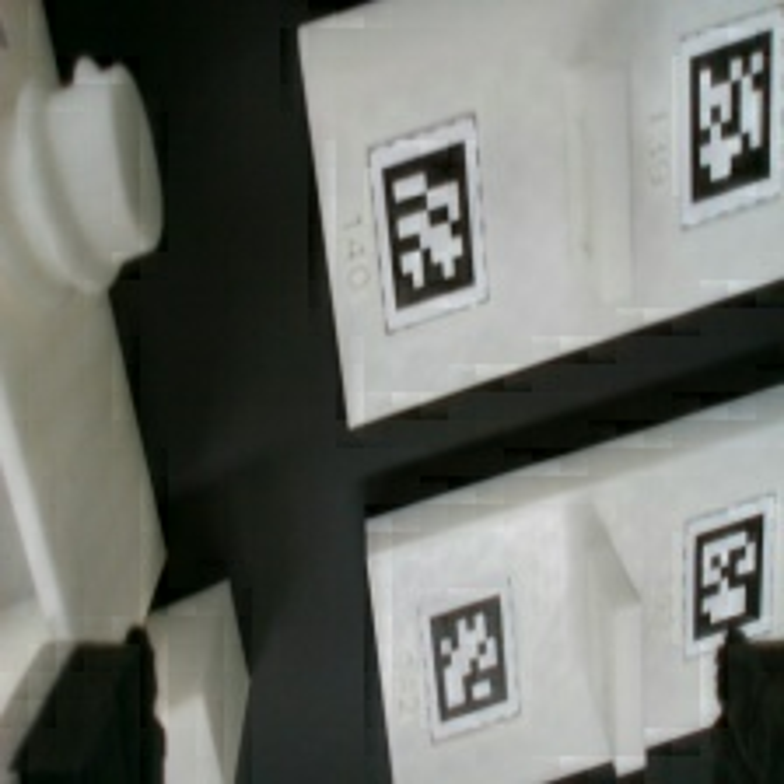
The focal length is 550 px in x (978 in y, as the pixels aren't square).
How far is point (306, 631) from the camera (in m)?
0.16
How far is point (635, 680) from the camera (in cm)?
13.9
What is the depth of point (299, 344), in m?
0.15
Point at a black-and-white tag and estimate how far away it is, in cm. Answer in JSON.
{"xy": [425, 187], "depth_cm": 13.1}
